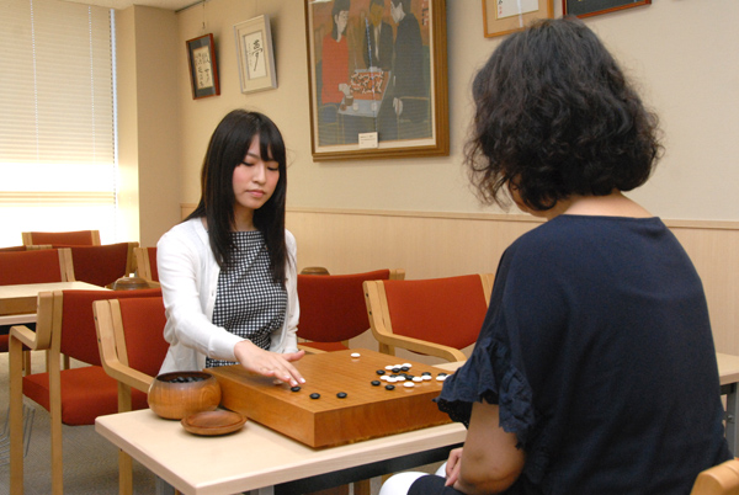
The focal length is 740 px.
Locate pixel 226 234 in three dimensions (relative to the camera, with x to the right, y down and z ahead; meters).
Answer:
(-0.39, -0.04, 2.03)

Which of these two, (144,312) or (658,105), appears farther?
(658,105)

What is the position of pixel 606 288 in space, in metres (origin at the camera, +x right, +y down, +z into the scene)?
(0.29, 0.05, 0.91)

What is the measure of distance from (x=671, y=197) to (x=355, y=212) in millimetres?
2147

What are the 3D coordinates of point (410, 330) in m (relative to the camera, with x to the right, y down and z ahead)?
(0.15, 0.30, 2.70)

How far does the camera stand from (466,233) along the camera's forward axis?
12.7ft

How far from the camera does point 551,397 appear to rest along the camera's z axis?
36.7 inches

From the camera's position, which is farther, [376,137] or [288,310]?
[376,137]

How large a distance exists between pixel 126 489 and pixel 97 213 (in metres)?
5.05

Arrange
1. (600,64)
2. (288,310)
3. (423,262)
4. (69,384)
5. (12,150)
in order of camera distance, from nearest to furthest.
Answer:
1. (600,64)
2. (288,310)
3. (69,384)
4. (423,262)
5. (12,150)

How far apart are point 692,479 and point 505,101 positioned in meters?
0.56

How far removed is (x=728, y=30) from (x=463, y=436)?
213 centimetres

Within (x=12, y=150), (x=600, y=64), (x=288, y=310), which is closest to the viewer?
(x=600, y=64)

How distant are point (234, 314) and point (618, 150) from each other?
128 cm

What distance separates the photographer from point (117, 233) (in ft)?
22.6

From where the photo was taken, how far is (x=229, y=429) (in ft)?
4.16

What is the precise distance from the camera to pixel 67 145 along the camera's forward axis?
21.5 ft

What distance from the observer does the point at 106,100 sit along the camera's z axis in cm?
679

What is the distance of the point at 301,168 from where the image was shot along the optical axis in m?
5.16

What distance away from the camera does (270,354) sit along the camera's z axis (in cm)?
146

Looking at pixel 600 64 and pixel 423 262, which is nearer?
pixel 600 64

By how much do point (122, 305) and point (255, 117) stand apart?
2.24ft

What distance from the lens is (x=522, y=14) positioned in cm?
341
